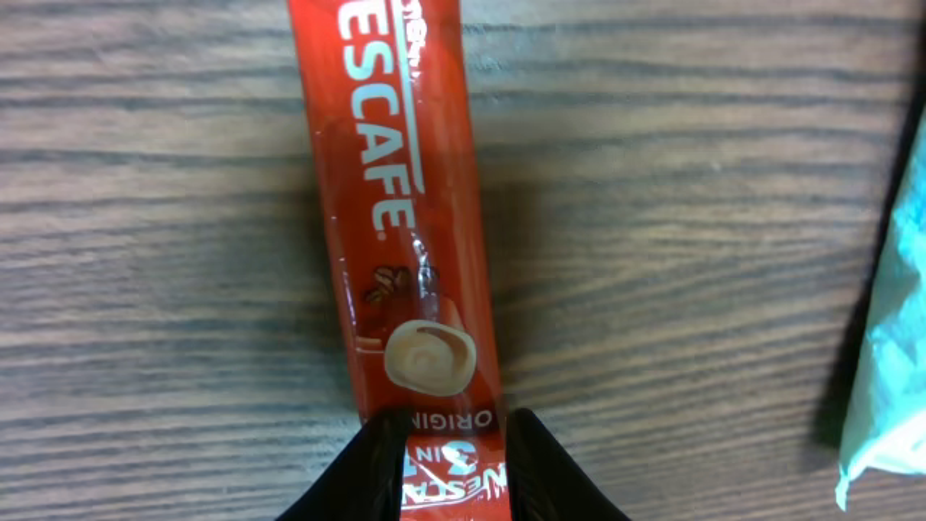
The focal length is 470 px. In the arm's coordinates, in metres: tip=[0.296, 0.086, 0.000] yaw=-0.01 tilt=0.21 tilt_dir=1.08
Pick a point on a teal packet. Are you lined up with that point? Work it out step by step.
Teal packet: at (886, 420)
Going straight down, the gripper lands at: (457, 430)
Error right in the image: about 0.088 m
Error up in the image: about 0.002 m
Image right, in the arm's axes = (cos(yaw), sin(yaw)) = (cos(-0.01), sin(-0.01)) = (1.000, -0.010)
Image up, in the arm's axes = (-sin(yaw), cos(yaw)) = (0.010, 1.000)
Move = error right * image right + error up * image up = 0.088 * (1.000, -0.010) + 0.002 * (0.010, 1.000) = (0.088, 0.001) m
New position = tip + move = (0.296, 0.086) + (0.088, 0.001) = (0.384, 0.087) m
Distance to move = sqrt(0.088^2 + 0.001^2) = 0.088 m
Lined up (within 0.02 m)? 0.088 >= 0.02, so no
